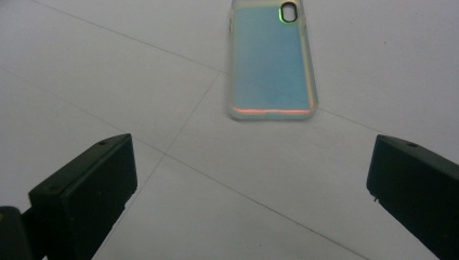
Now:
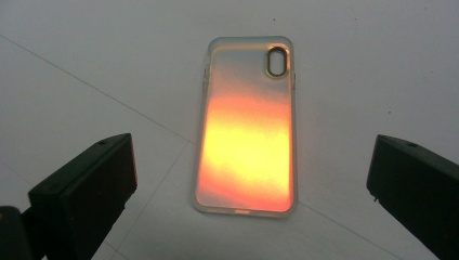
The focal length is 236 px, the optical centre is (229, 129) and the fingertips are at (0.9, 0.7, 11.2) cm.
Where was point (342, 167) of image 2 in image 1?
[351, 81]
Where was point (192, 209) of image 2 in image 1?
[228, 119]
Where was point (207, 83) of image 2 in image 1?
[232, 29]
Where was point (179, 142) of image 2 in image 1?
[212, 73]
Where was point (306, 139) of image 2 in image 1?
[319, 63]
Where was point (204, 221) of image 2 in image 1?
[239, 127]
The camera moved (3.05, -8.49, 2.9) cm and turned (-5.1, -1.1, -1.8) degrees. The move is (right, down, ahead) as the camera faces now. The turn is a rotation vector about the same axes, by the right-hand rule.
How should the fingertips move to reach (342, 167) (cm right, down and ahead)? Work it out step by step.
Match in image 1: (351, 81)
Lens distortion: small
Without the rotation = (351, 81) rotated by (5.1, 1.1, 1.8) degrees = (361, 62)
Disparity in y = 62 − 167 = -105 px
Pixels from centre = 62 − 129 = -67 px
Depth = (focal length × move down − pixels from centre × move ahead) ÷ disparity = (236 × (-8.49) − (-67) × 2.9) ÷ (-105) = (-2003.64 − (-194.3)) ÷ (-105) = -1809.34 ÷ (-105) = 17.2 cm
Right of the camera = (x − centre x) × depth ÷ focal length = (342 − 229) × 17.2 ÷ 236 = 8.2 cm
Down from the camera = (y − centre y) × depth ÷ focal length = (167 − 129) × 17.2 ÷ 236 = 2.8 cm
Offset = (right, down, depth) − fingertips = (8.2, 2.8, 17.2) − (0.9, 0.7, 11.2) = (7.3, 2.1, 6.0) cm
Between the fingers? no
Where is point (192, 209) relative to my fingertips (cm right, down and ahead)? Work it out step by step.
Match in image 1: (228, 119)
Lens distortion: small
Without the rotation = (228, 119) rotated by (5.1, 1.1, 1.8) degrees = (233, 98)
Disparity in y = 98 − 209 = -111 px
Pixels from centre = 98 − 129 = -31 px
Depth = (focal length × move down − pixels from centre × move ahead) ÷ disparity = (236 × (-8.49) − (-31) × 2.9) ÷ (-111) = (-2003.64 − (-89.9)) ÷ (-111) = -1913.74 ÷ (-111) = 17.2 cm
Right of the camera = (x − centre x) × depth ÷ focal length = (192 − 229) × 17.2 ÷ 236 = -2.7 cm
Down from the camera = (y − centre y) × depth ÷ focal length = (209 − 129) × 17.2 ÷ 236 = 5.8 cm
Offset = (right, down, depth) − fingertips = (-2.7, 5.8, 17.2) − (0.9, 0.7, 11.2) = (-3.6, 5.1, 6.0) cm
Between the fingers? no
